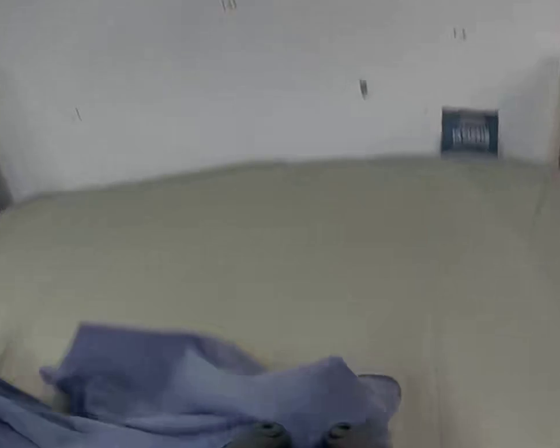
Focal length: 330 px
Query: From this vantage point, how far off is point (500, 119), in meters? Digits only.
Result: 0.797
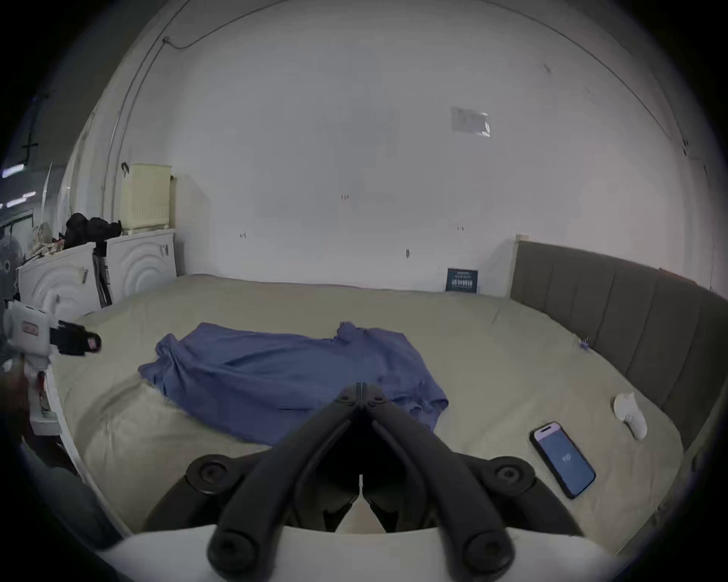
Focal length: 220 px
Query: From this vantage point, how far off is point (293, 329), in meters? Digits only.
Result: 0.596
